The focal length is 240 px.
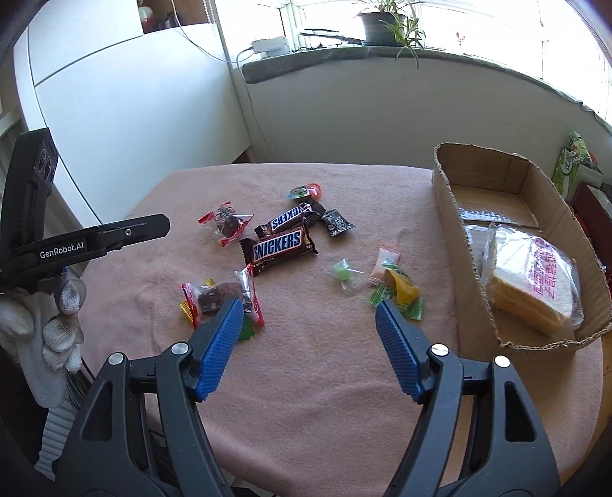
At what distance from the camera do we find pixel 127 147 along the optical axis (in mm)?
389

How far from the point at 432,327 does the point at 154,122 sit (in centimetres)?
66.6

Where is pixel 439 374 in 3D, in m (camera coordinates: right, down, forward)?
(0.044, 0.044, 0.060)

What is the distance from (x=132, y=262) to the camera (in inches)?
11.48

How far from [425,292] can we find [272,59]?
76.3cm

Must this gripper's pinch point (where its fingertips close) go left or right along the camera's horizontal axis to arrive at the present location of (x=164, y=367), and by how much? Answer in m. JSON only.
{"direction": "left", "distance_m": 0.049}

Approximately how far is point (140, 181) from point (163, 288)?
1.186 ft

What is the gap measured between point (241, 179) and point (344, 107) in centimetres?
45.2

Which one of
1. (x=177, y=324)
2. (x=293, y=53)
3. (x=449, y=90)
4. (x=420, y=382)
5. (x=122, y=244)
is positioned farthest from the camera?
(x=293, y=53)

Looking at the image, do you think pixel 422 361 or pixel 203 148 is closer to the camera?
pixel 422 361

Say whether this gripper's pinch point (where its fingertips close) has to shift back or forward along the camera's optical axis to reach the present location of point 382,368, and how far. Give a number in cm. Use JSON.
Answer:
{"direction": "forward", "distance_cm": 2.1}

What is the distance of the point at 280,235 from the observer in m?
0.239

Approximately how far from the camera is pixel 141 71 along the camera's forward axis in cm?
34.7

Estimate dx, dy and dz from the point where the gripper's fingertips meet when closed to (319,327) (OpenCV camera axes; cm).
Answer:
(0.9, 3.6, 5.9)

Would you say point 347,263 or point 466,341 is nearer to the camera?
point 466,341

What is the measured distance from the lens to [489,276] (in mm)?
145

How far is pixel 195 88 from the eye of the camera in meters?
0.528

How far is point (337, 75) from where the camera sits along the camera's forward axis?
0.565 m

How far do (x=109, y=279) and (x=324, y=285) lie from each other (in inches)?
13.32

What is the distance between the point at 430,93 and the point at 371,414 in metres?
0.733

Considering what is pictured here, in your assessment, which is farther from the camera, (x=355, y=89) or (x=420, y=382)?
(x=355, y=89)

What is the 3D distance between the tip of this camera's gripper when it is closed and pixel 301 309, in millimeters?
80

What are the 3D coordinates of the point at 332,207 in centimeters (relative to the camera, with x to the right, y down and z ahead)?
(3.2, -4.2, 29.5)

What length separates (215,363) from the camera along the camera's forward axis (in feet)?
0.247

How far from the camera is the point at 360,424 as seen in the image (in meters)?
0.124

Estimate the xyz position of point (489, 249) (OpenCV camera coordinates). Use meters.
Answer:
(0.168, 0.008, 0.170)

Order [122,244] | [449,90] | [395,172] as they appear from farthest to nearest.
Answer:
[449,90] > [395,172] > [122,244]
